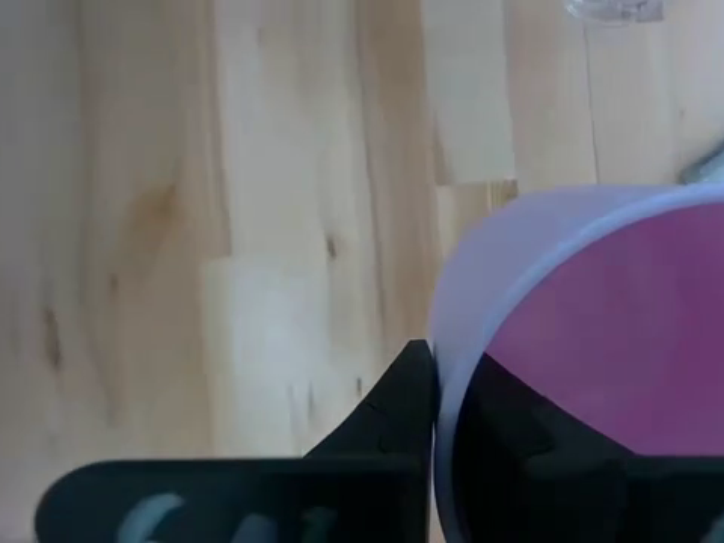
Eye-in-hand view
> So how far away from us is the spot at (x=9, y=493) in this picture?
Options: 7.1 inches | 4.7 inches | 10.7 inches | 3.1 inches
10.7 inches
> So how far away from us is the spot at (x=496, y=439) in this picture?
Options: 2.6 inches | 10.6 inches | 5.2 inches | 1.3 inches
2.6 inches
> So how far away from us is the spot at (x=637, y=145) in this picture?
Options: 3.6 inches | 10.1 inches | 6.0 inches
10.1 inches
> So how far away from us is the spot at (x=154, y=127) in this picture?
Options: 48.3 inches | 10.5 inches | 4.9 inches | 22.6 inches
10.5 inches
> So how far away from us is the spot at (x=417, y=53) in this picture?
Options: 4.9 inches | 10.3 inches
10.3 inches
> So how far away from us is the spot at (x=516, y=180) in this picture?
Options: 21.1 inches | 2.4 inches | 4.9 inches | 10.2 inches
10.2 inches
> Say the depth of the spot at (x=227, y=447).
Options: 10.5 inches | 5.7 inches | 1.7 inches | 3.1 inches
10.5 inches
> How far is it from the spot at (x=227, y=447) over to the spot at (x=637, y=145)?
Options: 29.6 inches | 10.9 inches | 17.9 inches
10.9 inches
